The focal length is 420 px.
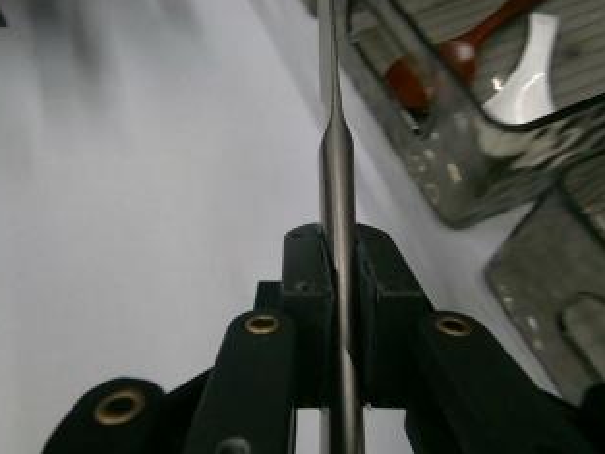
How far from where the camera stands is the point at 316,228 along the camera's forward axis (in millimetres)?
113

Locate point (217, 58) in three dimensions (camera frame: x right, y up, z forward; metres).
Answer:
(-0.055, 0.109, 0.271)

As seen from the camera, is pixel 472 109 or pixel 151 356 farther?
pixel 151 356

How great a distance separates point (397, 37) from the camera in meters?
0.173

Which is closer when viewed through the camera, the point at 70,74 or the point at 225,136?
the point at 225,136

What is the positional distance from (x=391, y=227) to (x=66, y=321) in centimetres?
16.4

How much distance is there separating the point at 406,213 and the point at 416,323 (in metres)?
0.144

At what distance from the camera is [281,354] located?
0.063 metres

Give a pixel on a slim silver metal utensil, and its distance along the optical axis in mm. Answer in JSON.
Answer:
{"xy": [337, 178], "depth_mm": 126}

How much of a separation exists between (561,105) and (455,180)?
107mm

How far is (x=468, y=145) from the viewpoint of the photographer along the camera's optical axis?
0.528ft

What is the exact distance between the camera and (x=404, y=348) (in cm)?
7.4

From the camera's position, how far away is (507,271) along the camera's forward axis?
174 millimetres

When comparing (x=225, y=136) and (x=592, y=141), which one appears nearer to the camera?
(x=592, y=141)

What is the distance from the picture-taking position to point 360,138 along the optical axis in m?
0.233

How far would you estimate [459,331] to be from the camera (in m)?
0.069

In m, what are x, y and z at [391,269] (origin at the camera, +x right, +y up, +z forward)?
(0.017, -0.008, 0.082)
